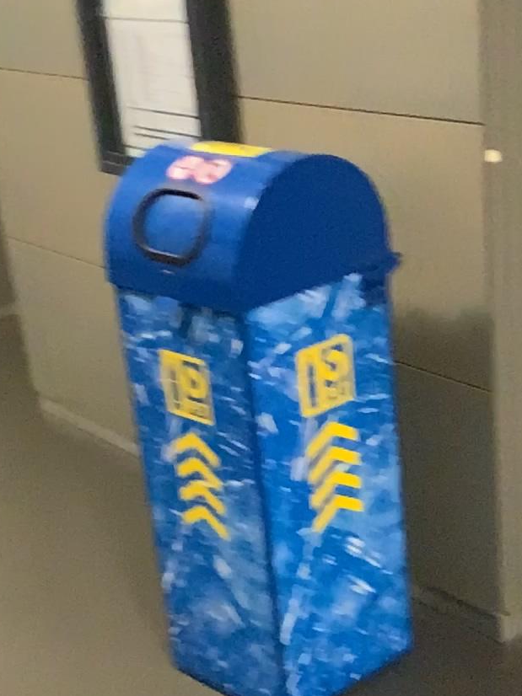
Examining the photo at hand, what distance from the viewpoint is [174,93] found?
3.27 meters

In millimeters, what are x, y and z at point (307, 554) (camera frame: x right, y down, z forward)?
(86, 389, 2500)

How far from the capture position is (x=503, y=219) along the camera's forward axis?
2476mm

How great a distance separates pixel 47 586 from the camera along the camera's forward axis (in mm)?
3244

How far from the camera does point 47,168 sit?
3959mm

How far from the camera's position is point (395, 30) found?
256cm

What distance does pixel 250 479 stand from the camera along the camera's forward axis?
8.05ft

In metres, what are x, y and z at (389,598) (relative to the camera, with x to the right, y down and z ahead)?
(0.26, 0.50, 2.66)

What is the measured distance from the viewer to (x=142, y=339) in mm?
2562

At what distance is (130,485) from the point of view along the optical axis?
3799 mm

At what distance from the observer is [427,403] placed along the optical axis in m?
2.77
